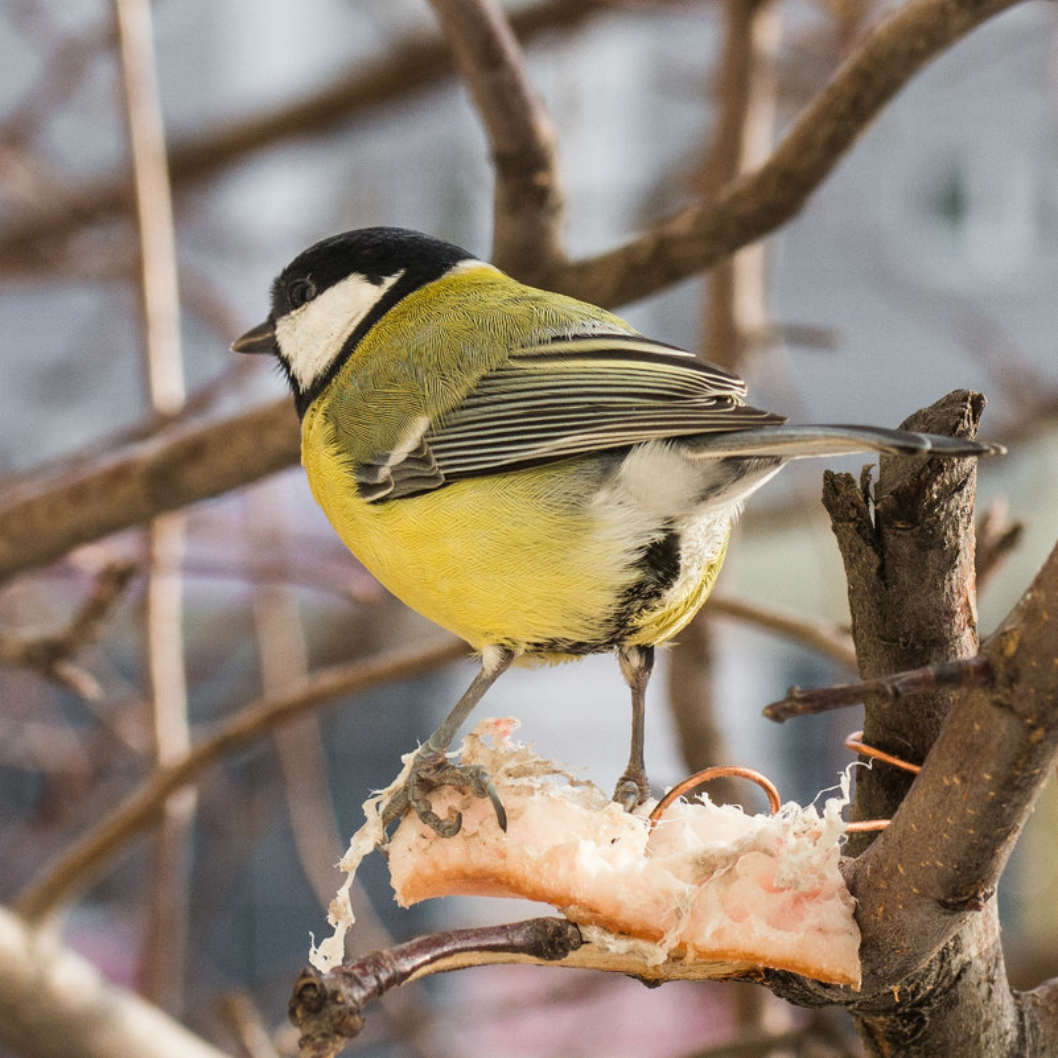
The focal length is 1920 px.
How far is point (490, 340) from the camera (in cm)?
38.2
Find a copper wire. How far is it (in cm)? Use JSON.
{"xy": [716, 775], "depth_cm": 30.6}
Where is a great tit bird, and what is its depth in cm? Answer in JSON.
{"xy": [523, 465], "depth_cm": 35.1}
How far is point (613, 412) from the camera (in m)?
0.346
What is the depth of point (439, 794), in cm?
32.3
